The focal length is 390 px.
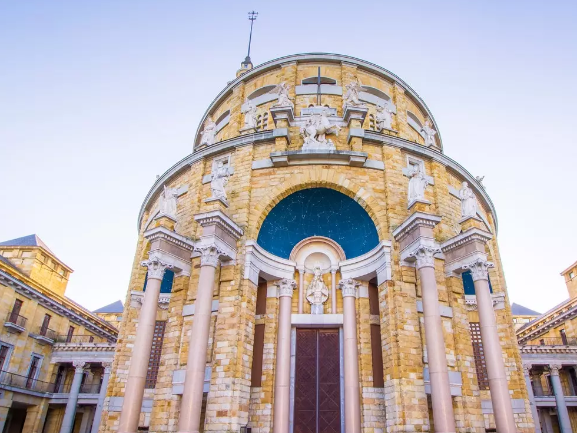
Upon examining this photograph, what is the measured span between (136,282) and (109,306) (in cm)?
3127

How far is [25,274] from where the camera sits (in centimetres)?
3098

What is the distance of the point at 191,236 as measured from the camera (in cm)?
1845

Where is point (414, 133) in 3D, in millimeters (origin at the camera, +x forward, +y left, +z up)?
(24193, -7954, 5143)

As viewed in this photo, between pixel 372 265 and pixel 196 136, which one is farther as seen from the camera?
pixel 196 136

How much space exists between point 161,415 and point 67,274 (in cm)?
2914

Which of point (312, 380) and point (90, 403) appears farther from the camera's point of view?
point (90, 403)

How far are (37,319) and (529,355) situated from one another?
118 feet

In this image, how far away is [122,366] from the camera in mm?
17567

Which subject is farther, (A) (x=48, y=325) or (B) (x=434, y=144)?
(A) (x=48, y=325)

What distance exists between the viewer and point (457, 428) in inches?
552

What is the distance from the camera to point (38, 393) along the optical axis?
28719 mm

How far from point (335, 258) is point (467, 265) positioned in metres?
5.92

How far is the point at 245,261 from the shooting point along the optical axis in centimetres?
1613

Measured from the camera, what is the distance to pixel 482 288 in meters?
14.2

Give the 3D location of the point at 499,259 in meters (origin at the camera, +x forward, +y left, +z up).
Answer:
(20.36, -11.53, -2.34)

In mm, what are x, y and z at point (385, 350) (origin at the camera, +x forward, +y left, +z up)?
(15044, -3924, -5332)

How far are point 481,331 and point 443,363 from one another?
96.8 inches

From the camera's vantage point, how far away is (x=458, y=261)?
15840mm

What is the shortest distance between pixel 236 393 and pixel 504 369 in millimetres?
9539

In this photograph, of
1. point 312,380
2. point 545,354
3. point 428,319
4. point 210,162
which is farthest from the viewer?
point 545,354

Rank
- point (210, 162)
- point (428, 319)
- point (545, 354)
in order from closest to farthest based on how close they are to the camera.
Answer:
1. point (428, 319)
2. point (210, 162)
3. point (545, 354)

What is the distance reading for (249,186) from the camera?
18.1 meters
